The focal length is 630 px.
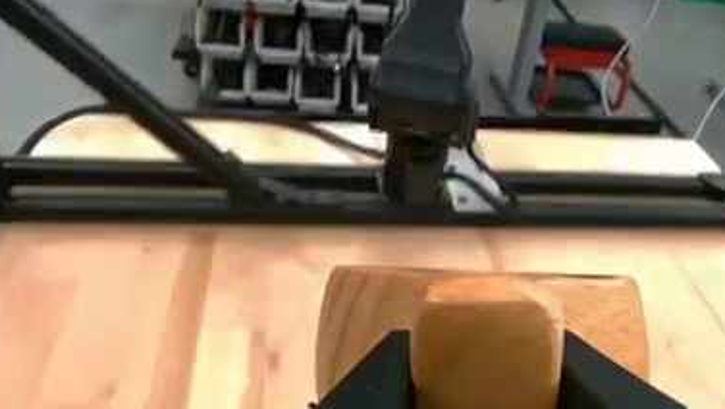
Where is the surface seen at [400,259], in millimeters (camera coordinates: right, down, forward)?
(34, 48, 531)

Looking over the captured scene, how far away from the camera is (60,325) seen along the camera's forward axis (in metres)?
0.45

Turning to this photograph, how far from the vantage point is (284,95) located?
2244 mm

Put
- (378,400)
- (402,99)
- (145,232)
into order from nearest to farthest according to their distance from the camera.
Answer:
(378,400) < (402,99) < (145,232)

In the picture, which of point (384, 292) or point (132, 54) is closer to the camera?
point (384, 292)

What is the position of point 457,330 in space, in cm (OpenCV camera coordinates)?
(1.3, 1.7, 8.2)

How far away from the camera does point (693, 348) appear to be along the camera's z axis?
46.5 cm

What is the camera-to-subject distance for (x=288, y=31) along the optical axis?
2162 millimetres

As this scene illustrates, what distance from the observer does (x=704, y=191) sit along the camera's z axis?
24.85 inches

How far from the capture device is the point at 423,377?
0.08 meters

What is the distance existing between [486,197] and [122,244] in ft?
1.04

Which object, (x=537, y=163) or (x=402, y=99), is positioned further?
(x=537, y=163)

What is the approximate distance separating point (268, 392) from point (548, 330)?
0.36 m

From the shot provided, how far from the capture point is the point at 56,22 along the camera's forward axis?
1.489 ft

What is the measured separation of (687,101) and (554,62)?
87.2 cm

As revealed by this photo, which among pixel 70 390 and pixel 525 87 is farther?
pixel 525 87

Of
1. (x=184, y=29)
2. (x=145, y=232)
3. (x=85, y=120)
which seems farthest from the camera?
(x=184, y=29)

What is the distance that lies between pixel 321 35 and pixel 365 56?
0.543 ft

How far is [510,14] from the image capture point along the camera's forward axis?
3.56m

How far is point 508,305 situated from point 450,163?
1.612 ft

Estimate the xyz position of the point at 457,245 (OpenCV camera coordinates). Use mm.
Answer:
(87, 38, 551)

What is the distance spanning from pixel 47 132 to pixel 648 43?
357.2cm

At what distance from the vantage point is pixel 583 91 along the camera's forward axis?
2.64 metres
